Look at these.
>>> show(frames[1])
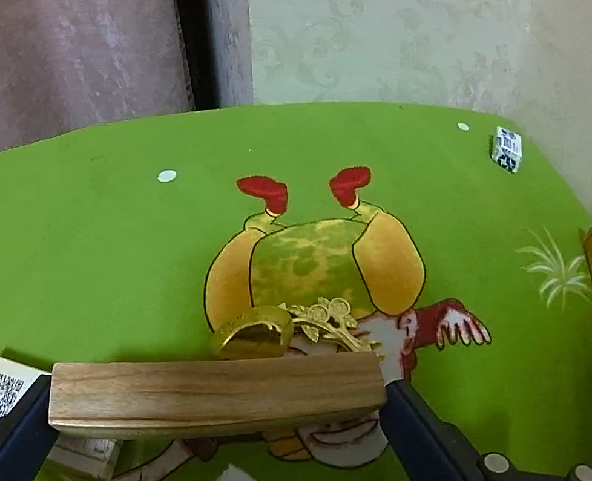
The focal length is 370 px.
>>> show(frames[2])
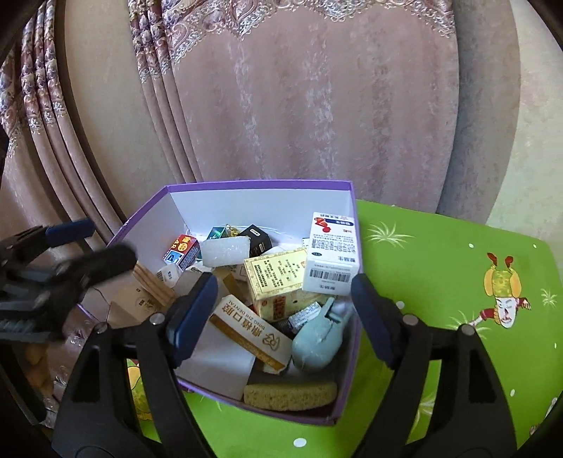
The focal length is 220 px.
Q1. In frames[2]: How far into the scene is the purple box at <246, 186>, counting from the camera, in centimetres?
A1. Its depth is about 28 centimeters.

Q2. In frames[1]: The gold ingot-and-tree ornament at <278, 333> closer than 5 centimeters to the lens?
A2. Nope

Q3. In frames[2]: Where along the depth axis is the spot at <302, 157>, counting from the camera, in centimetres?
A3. Maybe 69 centimeters.

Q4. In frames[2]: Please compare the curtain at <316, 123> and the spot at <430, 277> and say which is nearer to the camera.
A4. The spot at <430, 277> is in front.

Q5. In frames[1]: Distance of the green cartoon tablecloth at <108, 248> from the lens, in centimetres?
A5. Depth: 15 centimeters.

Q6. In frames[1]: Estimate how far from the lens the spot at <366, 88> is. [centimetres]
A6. That's 25 centimeters.

